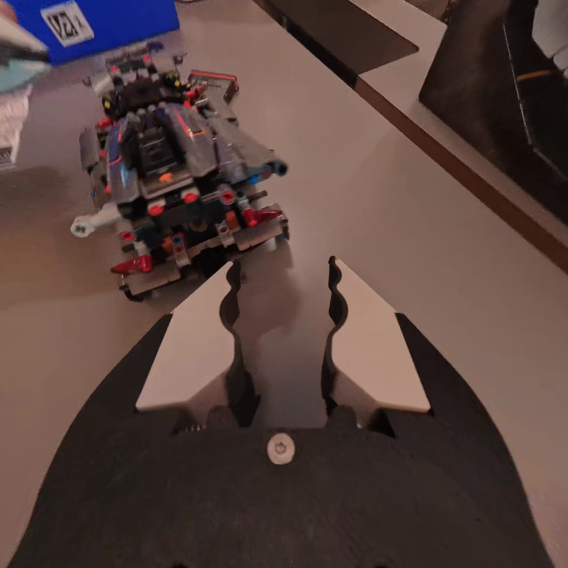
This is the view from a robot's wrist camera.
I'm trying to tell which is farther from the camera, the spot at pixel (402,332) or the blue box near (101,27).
That's the blue box near (101,27).
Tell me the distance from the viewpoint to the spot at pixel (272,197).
Maybe 214mm.
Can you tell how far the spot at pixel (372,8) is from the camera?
The spot at pixel (372,8) sits about 336mm away.
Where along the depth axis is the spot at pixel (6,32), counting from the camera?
It's 109mm away.
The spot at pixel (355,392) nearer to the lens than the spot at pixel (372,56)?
yes
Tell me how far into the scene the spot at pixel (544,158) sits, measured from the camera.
Somewhere near 181mm.
